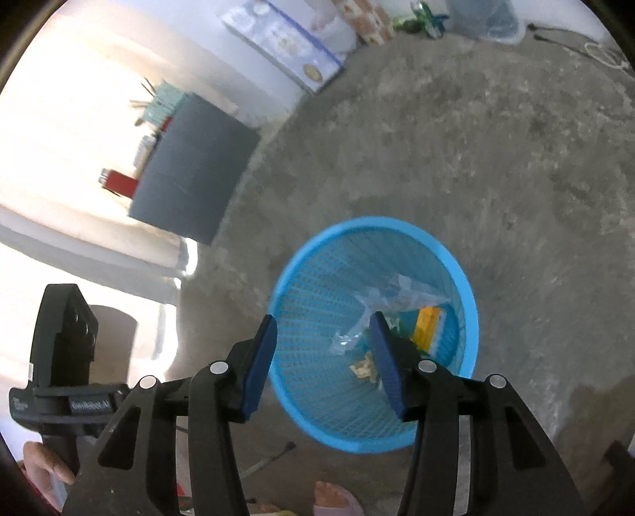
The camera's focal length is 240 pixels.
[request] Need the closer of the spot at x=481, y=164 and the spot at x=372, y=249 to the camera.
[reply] spot at x=372, y=249
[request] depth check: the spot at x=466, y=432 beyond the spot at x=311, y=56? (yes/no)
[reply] No
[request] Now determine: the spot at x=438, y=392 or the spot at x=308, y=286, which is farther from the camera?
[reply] spot at x=308, y=286
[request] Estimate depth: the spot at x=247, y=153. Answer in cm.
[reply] 91.5
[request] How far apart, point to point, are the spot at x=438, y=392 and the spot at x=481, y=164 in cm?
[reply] 49.5
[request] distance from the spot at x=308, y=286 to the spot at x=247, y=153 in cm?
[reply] 81.4
